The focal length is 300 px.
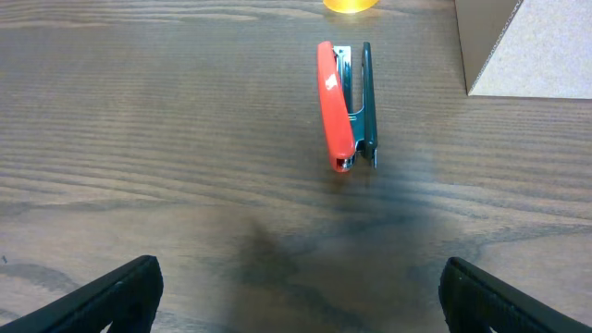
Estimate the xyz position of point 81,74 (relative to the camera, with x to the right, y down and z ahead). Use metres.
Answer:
(-0.197, -0.084, 0.270)

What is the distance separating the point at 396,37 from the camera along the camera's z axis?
9.65 inches

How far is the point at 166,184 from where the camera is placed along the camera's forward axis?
0.678 ft

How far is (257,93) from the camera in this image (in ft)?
0.770

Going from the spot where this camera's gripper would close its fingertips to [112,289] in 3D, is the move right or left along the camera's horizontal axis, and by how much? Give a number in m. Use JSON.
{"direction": "left", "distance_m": 0.046}

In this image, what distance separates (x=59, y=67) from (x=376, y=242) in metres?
0.320

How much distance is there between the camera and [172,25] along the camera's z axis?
0.287m

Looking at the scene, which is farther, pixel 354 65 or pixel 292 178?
pixel 354 65

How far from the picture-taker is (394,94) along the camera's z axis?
219 mm

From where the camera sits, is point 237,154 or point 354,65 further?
point 354,65

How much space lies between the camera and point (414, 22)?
25.0 centimetres

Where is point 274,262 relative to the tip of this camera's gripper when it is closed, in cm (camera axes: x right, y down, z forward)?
(-1.3, 2.2, 7.9)

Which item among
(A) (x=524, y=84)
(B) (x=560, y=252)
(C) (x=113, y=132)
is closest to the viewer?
(B) (x=560, y=252)

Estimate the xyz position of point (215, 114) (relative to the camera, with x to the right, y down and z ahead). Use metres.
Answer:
(-0.063, -0.041, 0.230)

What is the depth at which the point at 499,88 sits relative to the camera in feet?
0.658

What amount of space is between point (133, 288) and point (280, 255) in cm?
9.9

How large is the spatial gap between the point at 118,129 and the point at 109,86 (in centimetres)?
5.1

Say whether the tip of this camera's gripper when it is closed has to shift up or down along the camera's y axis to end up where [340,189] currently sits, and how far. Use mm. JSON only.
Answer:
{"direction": "up", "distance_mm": 20}

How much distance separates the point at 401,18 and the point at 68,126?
29.1 centimetres

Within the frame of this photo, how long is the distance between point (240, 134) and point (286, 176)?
5.0 centimetres

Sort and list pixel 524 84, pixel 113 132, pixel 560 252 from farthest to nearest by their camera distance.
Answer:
pixel 113 132, pixel 524 84, pixel 560 252

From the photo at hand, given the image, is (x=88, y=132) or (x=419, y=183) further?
(x=88, y=132)

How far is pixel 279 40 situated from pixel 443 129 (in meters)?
0.153

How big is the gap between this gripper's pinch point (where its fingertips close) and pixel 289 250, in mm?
83

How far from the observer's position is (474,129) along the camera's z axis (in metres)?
0.199

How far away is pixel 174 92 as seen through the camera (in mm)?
246

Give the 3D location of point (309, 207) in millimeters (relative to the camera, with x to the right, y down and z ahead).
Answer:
(7, 25, 187)
